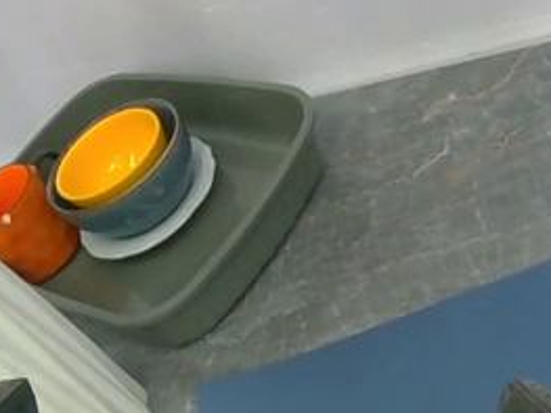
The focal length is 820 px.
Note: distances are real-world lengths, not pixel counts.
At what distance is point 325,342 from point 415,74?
11.11 inches

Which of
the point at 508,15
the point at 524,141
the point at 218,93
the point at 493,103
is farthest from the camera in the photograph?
the point at 218,93

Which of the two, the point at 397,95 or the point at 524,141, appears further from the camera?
the point at 397,95

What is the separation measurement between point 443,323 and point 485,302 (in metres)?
0.031

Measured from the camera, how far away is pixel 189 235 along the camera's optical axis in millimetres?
734

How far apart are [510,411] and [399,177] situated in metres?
0.531

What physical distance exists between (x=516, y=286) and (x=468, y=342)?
51 mm

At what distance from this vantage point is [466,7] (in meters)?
0.720

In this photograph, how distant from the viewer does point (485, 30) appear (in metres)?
0.727

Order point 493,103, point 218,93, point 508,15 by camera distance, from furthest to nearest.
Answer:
point 218,93 > point 508,15 > point 493,103

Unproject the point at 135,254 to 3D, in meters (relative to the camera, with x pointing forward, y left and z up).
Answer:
(0.751, 0.128, -0.045)

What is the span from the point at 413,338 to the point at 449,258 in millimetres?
68

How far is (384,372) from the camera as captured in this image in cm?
54.3

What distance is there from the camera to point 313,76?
80.7 cm

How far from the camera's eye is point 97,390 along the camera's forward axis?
1.857 feet

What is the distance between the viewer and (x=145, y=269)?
0.732 metres

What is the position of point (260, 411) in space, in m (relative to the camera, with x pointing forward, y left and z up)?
(0.567, 0.010, -0.145)

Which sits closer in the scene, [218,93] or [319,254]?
[319,254]

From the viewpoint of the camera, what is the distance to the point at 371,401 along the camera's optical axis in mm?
532

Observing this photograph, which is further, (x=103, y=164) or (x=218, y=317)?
(x=103, y=164)

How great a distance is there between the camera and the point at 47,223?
769 millimetres

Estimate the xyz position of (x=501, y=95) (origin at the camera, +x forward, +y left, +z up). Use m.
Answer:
(0.675, -0.184, 0.089)

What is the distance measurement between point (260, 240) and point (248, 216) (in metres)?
0.027
